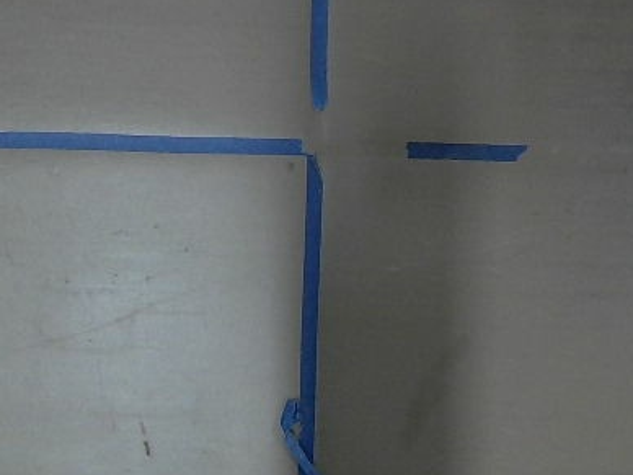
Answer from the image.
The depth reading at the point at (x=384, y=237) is 0.469 meters.
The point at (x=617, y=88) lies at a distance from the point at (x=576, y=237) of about 0.095 meters.
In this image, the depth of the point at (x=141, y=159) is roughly 0.454 meters.
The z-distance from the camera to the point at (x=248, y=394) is 0.483 meters.
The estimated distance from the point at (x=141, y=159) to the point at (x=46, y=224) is 0.070 meters.
